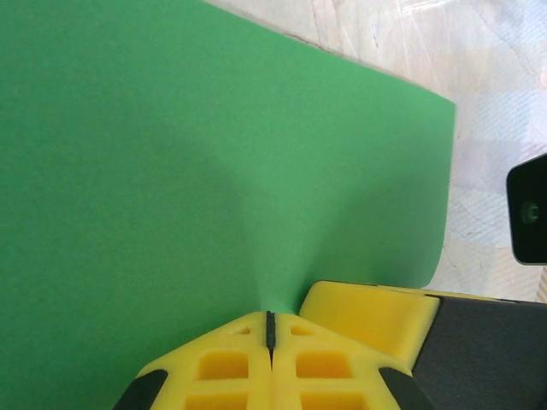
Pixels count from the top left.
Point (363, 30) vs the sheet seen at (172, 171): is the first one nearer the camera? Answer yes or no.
No
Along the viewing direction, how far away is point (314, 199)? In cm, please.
It's about 12 centimeters away.
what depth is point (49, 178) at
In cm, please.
Looks like 7 centimeters.
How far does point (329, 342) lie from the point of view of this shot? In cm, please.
Point (329, 342) sits about 7 centimeters away.
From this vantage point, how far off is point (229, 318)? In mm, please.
Roughly 99 millimeters from the viewpoint.
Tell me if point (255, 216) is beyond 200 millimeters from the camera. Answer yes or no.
No
